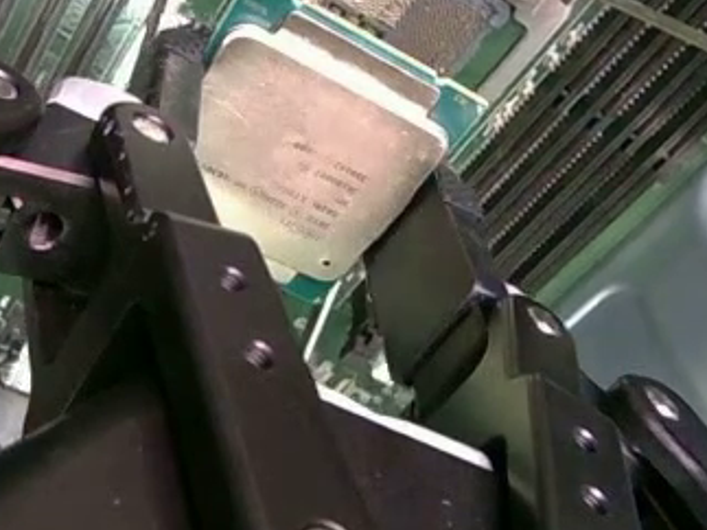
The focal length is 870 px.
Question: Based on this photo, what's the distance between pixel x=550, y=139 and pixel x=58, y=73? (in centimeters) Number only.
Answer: 11.3

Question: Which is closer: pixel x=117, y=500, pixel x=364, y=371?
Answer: pixel x=117, y=500

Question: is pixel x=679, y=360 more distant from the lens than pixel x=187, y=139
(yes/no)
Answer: yes

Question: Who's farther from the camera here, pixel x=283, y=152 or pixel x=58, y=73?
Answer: pixel x=58, y=73

